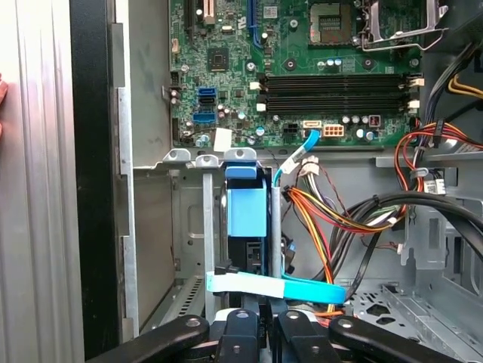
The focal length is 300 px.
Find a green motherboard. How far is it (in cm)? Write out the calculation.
Position in the image: (238, 51)
Edges: (171, 73), (416, 73)
Apparent span = 416 - 171 = 245 px
True span ≈ 23.9 cm
Distance from the camera = focal length · true span / apparent span = 300 · 23.9 / 245 = 29.3 cm
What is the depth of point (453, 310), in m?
0.248
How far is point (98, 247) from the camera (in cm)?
15.2
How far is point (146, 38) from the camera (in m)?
0.243
